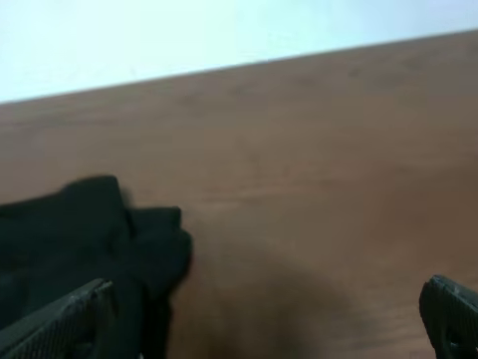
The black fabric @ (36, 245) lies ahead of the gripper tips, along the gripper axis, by 14 cm.
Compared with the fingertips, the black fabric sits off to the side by 19 cm to the left.
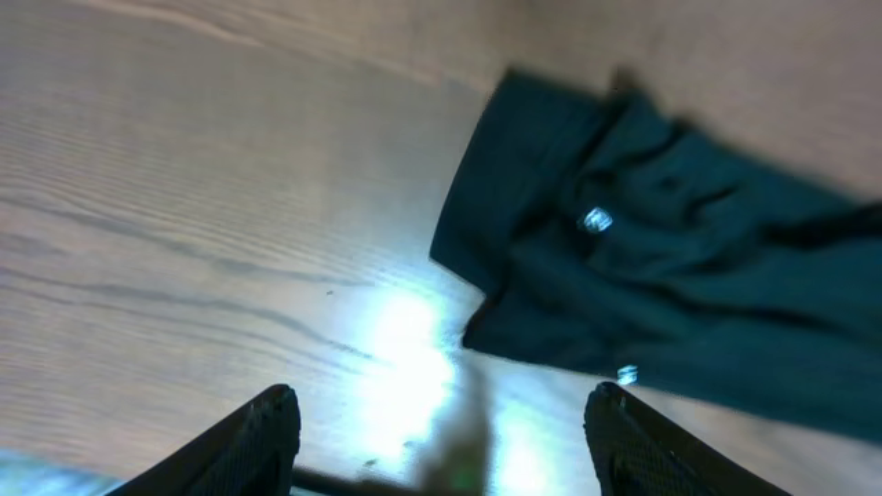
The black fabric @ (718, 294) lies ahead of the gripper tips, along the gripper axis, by 25 cm.
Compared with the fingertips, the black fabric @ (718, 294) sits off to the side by 23 cm to the right.
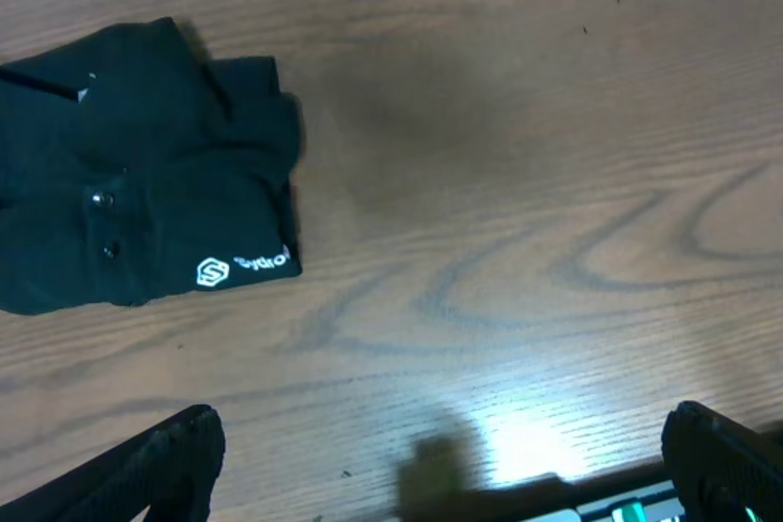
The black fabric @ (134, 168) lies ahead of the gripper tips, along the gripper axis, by 25 cm.
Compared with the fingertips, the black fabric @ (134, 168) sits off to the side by 22 cm to the left.
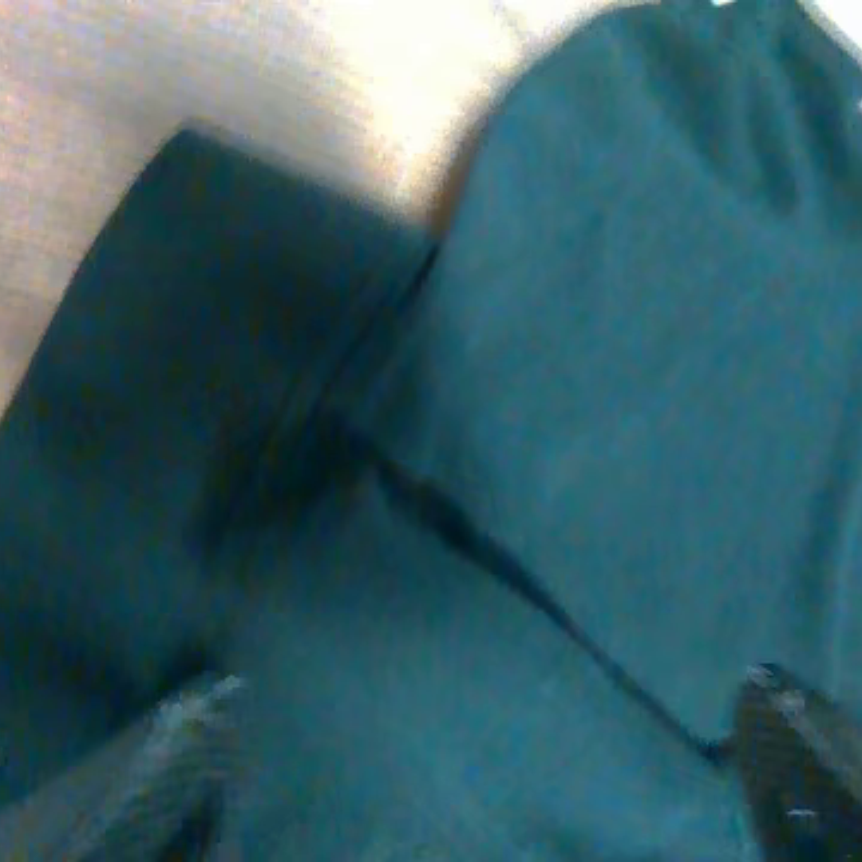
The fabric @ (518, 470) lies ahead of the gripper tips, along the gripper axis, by 14 cm.
